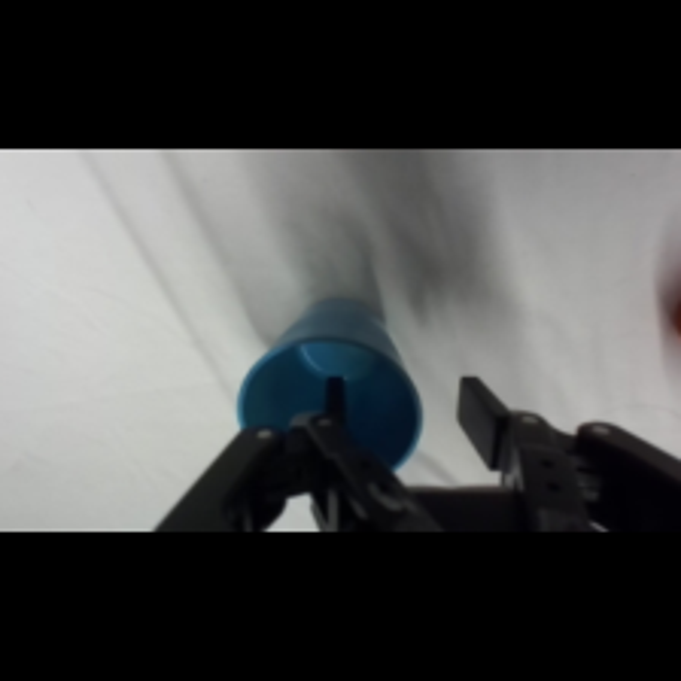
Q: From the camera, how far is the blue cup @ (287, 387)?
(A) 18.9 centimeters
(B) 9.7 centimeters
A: (A) 18.9 centimeters
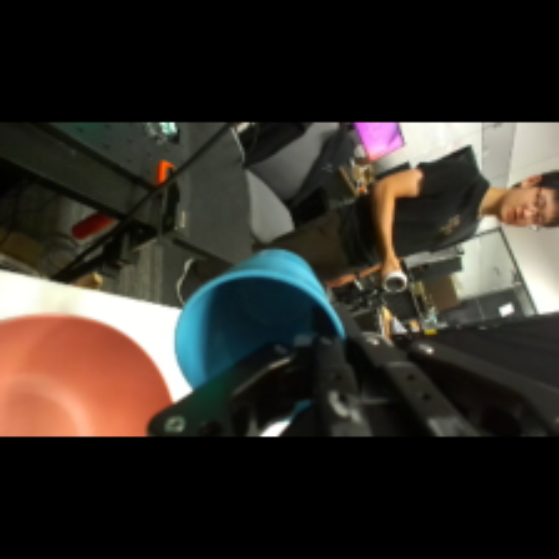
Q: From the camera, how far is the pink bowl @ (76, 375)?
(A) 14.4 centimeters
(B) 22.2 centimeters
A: (B) 22.2 centimeters
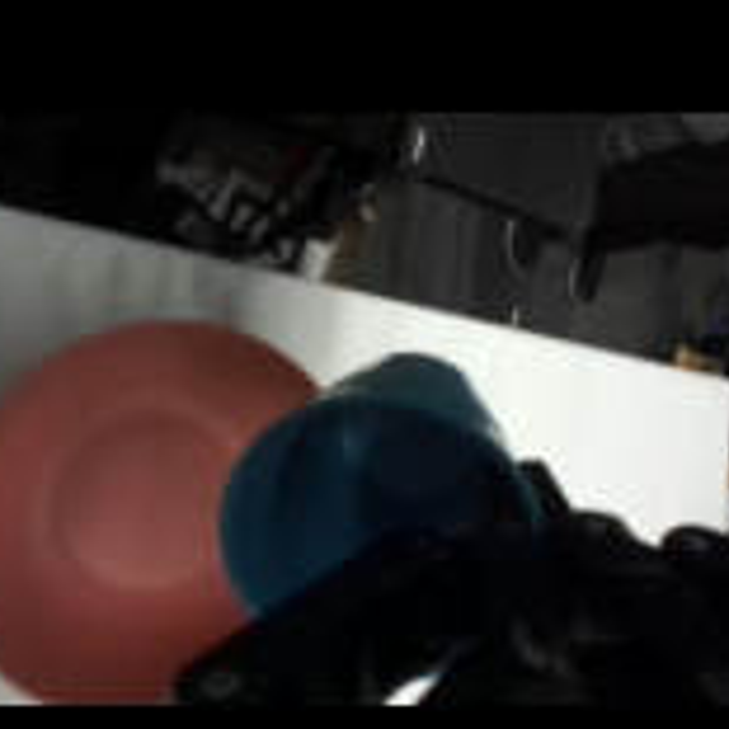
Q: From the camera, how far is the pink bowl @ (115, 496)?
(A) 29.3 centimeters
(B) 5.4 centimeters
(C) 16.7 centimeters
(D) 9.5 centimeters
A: (A) 29.3 centimeters
